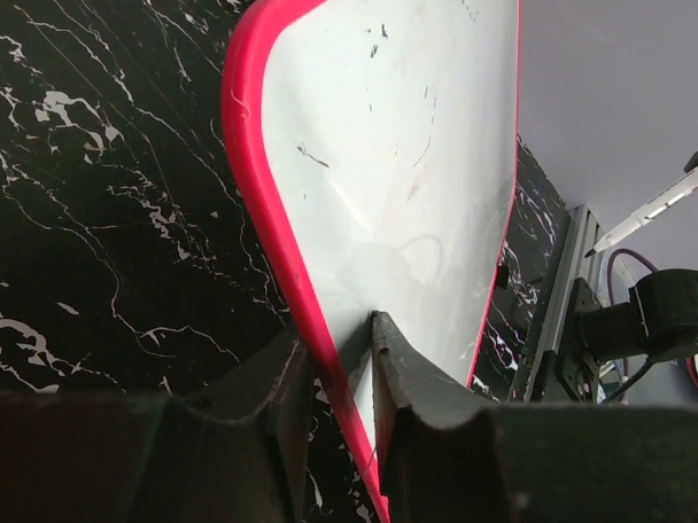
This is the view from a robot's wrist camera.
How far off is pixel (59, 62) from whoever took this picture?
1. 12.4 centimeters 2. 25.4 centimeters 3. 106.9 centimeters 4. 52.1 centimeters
2.
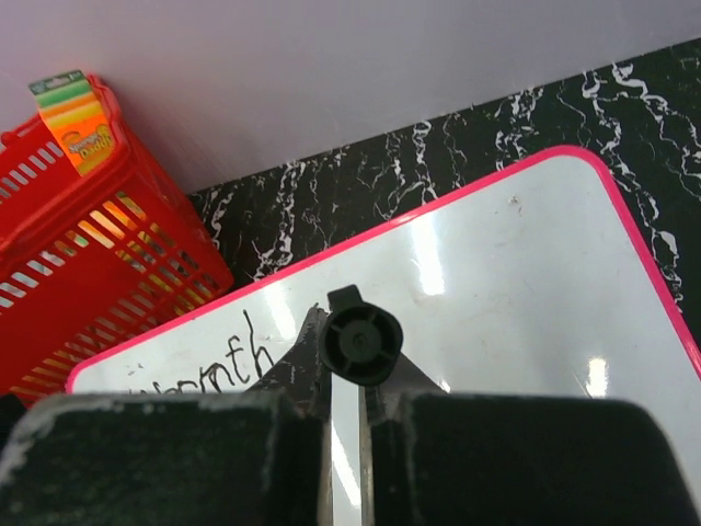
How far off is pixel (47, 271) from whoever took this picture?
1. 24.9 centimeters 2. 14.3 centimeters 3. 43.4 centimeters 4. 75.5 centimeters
3.
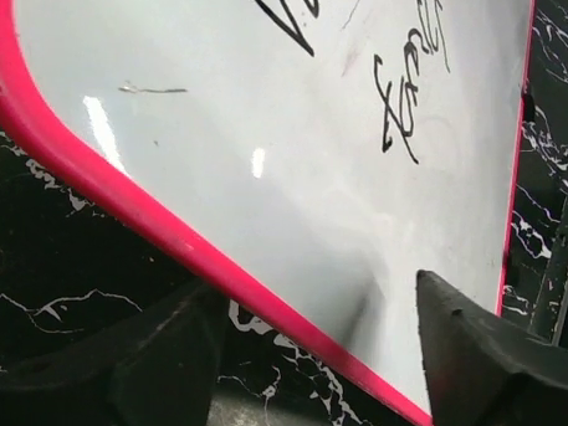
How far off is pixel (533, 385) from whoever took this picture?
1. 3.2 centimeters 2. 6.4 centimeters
2.
